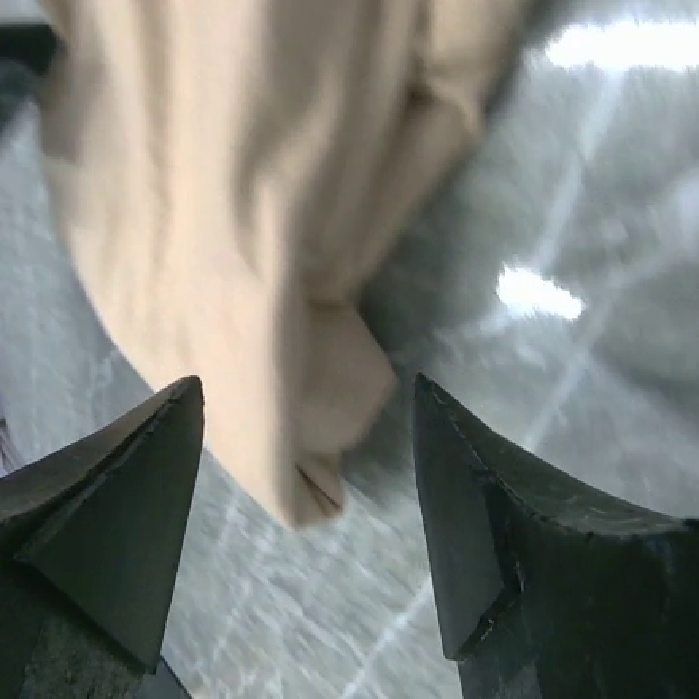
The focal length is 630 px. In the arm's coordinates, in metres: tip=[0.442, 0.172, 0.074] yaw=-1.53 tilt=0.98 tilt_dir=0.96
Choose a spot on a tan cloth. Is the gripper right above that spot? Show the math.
Tan cloth: at (259, 99)
Spot straight below the gripper: (460, 334)
Offset right in the image ≈ -0.020 m
Offset up in the image ≈ 0.066 m
Image right, in the arm's axes = (cos(yaw), sin(yaw)) = (cos(-1.53), sin(-1.53)) = (0.041, -0.999)
Image up, in the arm's axes = (-sin(yaw), cos(yaw)) = (0.999, 0.041)
Move = offset right × image right + offset up × image up = -0.020 × (0.041, -0.999) + 0.066 × (0.999, 0.041) = (0.065, 0.023) m
Target = tip + move = (0.442, 0.172) + (0.065, 0.023) = (0.507, 0.195) m
Length of the move = √(0.065² + 0.023²) = 0.069 m
Lined up (within 0.02 m)? 0.069 ≥ 0.02, so no
